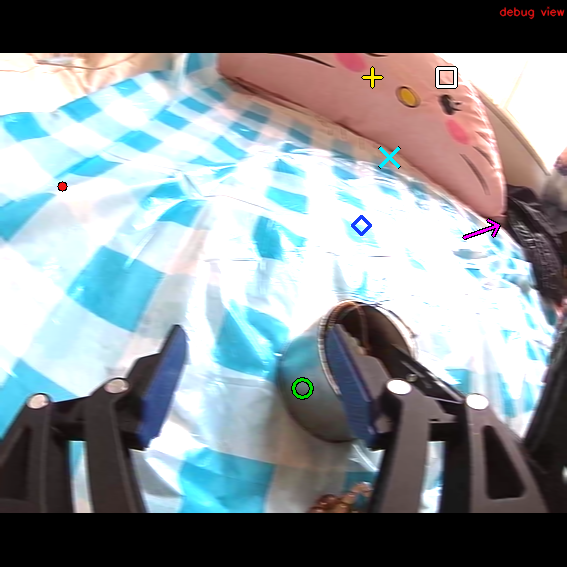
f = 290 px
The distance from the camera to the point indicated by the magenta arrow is 79.1 centimeters.
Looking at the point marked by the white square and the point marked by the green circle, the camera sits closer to the point marked by the green circle.
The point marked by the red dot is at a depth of 16.9 centimeters.
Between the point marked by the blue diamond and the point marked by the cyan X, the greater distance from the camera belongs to the point marked by the cyan X.
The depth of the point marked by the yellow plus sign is 61.5 centimeters.
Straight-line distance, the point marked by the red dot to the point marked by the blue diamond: 37.3 centimeters.
